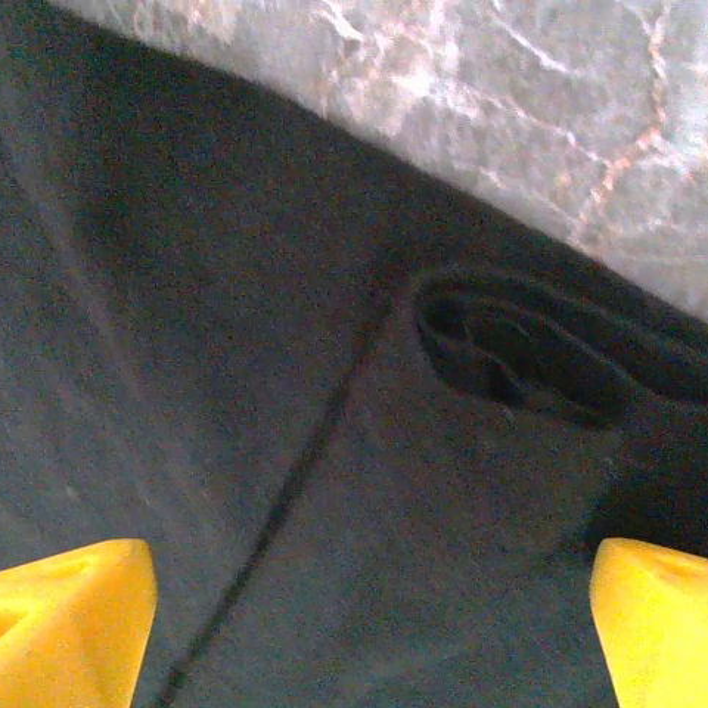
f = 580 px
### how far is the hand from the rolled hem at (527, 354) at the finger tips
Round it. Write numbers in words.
Four centimetres.

